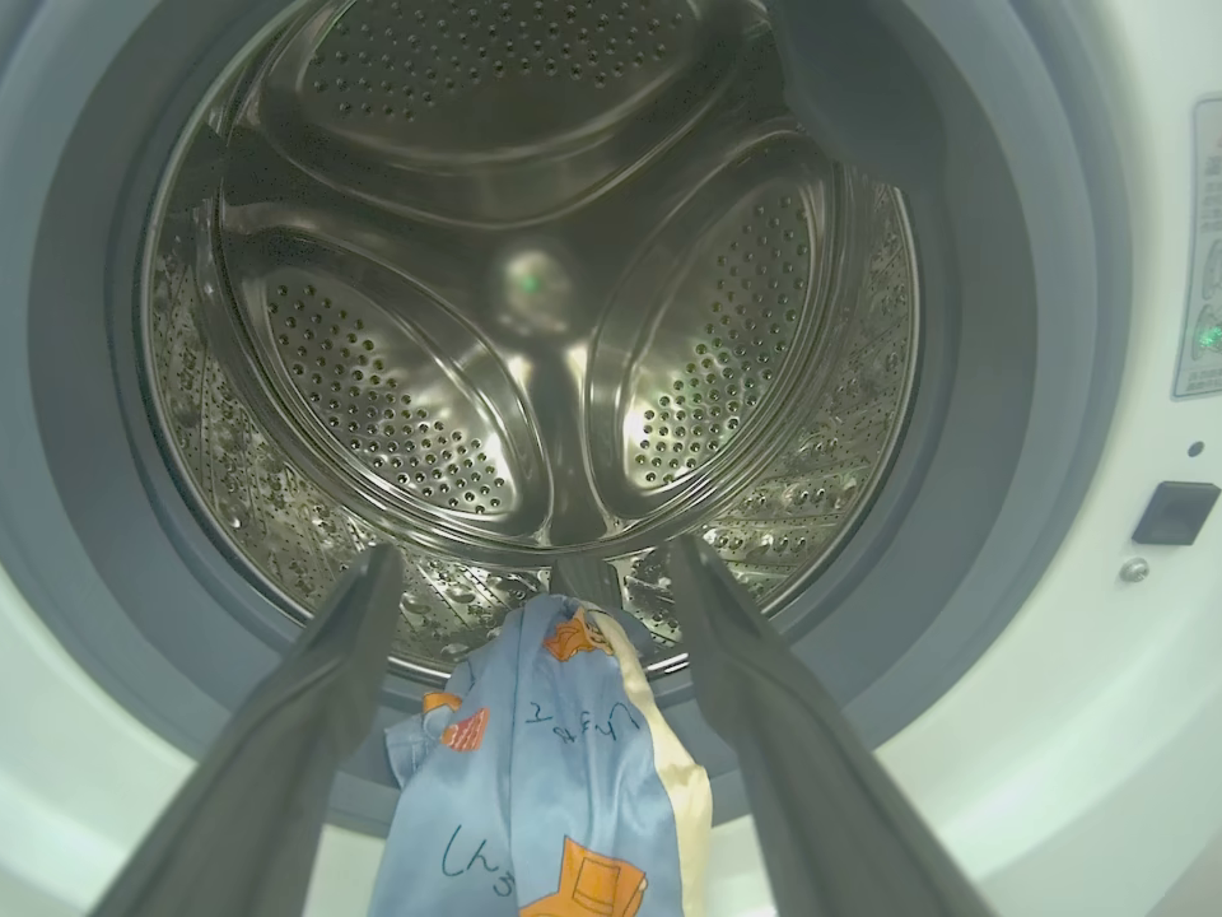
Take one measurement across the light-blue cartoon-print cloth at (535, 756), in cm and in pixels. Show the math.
Real size: about 12.0 cm
Edges: (390, 756), (689, 756)
Size in the image = 689 - 390 = 299 px
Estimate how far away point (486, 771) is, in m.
0.24
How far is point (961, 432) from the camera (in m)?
0.20
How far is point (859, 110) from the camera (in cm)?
17.5
